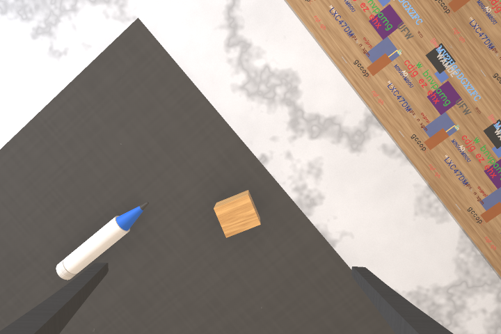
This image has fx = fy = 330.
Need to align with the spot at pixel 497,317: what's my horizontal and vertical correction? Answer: Right: 223 millimetres; down: 96 millimetres.
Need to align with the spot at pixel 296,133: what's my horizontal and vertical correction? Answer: Right: 54 millimetres; up: 57 millimetres.
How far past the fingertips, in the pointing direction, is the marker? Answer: 128 millimetres.
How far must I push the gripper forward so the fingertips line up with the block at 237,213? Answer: 117 millimetres.
